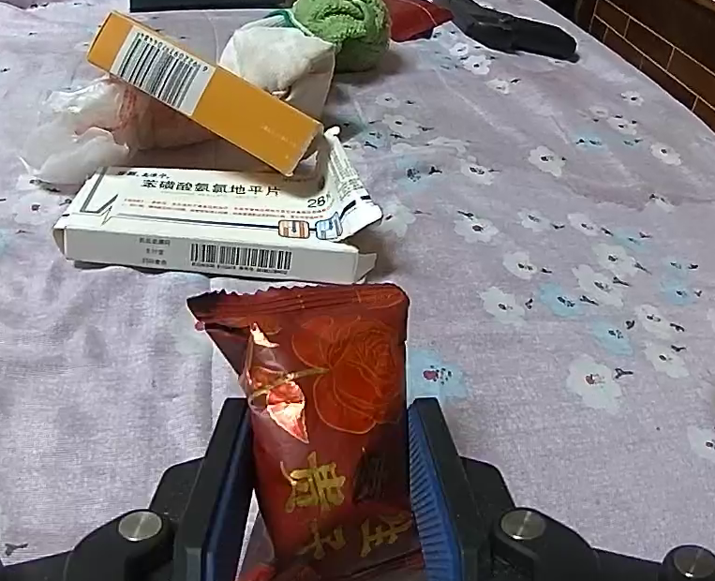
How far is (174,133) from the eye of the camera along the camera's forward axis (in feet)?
0.80

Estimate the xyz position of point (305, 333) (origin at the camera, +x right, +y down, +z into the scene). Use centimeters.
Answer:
(-1.0, 0.8, 11.3)

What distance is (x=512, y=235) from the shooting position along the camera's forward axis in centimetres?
26.1

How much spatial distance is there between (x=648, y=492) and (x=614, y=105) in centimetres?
36.5

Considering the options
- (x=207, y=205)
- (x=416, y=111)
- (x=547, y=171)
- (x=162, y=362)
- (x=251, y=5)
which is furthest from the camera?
(x=251, y=5)

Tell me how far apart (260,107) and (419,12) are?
33.9 centimetres

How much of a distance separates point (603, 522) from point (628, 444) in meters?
0.04

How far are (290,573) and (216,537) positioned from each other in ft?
0.09

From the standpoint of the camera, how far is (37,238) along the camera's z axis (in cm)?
20.5

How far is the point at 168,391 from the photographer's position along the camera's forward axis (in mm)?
167

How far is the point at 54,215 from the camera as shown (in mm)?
220

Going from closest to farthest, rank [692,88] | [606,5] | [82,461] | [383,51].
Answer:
[82,461] < [383,51] < [692,88] < [606,5]

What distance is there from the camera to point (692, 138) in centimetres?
41.3

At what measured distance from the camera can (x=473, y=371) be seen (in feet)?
0.64

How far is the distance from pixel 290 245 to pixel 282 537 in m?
0.12

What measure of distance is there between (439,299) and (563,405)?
0.205ft

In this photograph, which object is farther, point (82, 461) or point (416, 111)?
point (416, 111)

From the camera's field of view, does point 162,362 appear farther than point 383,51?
No

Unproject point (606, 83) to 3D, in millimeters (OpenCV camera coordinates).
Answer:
(233, -189, 474)

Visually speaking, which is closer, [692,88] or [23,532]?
[23,532]

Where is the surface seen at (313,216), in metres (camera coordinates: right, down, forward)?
(-0.017, -0.029, 0.222)

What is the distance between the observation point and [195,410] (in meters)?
0.16

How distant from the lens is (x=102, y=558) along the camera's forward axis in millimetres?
68
